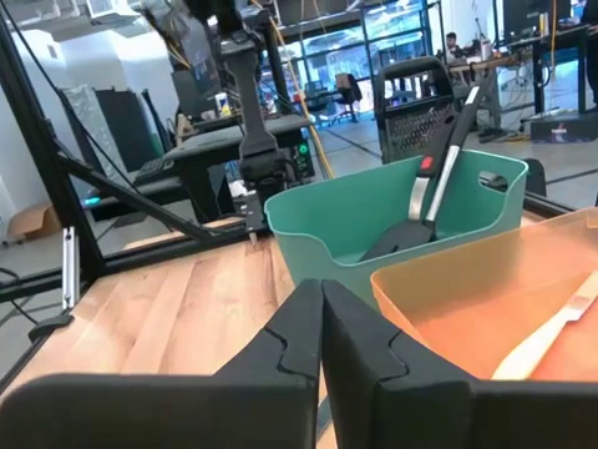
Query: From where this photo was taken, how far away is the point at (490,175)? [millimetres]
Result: 483mm
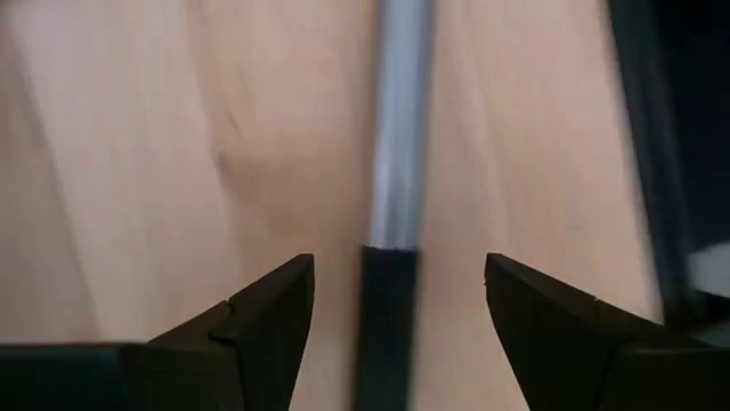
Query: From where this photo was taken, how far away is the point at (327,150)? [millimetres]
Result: 128mm
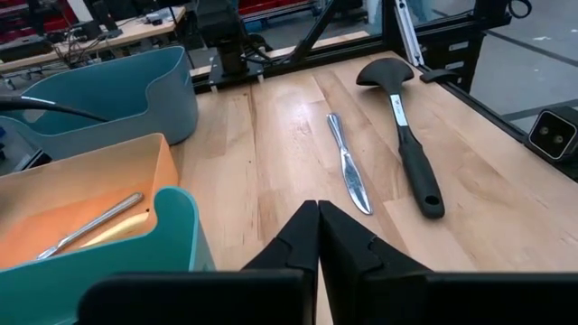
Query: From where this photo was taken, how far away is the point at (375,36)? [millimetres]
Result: 713mm
